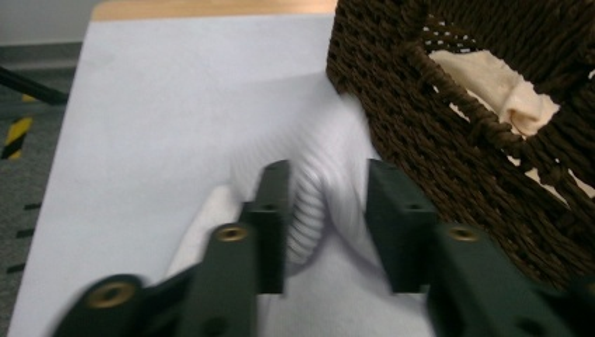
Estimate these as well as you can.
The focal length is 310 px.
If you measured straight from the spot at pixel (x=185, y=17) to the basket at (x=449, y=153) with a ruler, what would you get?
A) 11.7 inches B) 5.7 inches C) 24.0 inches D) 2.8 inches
A
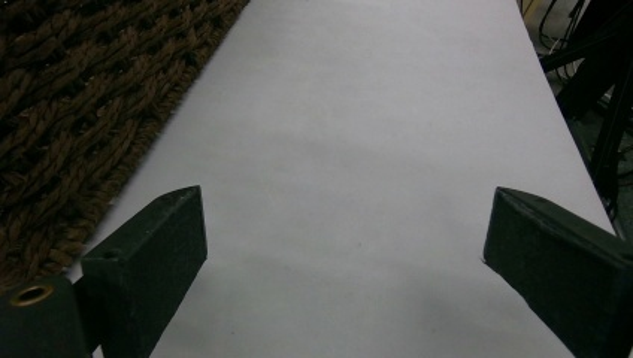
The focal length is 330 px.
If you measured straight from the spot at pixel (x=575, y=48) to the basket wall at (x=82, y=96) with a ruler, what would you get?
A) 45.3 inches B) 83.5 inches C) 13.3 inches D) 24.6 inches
A
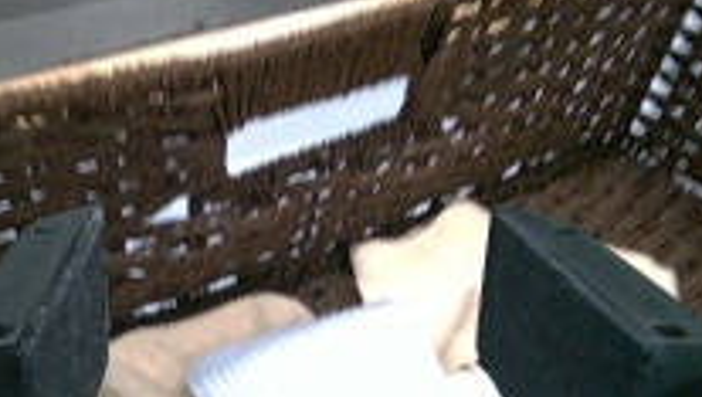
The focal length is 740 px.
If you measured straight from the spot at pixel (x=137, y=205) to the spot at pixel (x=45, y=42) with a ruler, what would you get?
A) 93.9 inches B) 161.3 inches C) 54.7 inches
C
